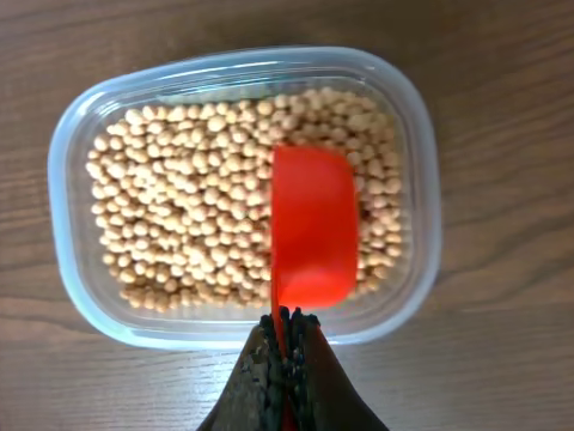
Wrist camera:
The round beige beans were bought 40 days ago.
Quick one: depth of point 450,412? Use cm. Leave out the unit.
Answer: 22.5
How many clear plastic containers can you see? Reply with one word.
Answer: One
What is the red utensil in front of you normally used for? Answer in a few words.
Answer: Scooping or stirring food
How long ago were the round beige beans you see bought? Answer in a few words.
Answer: 40 days ago
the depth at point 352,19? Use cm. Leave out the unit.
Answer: 21.3
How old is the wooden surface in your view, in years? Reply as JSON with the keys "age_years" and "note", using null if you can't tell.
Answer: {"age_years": null, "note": "The age of the wooden surface can't be told from the photo."}
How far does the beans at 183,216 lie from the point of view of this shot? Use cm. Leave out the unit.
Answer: 17.7
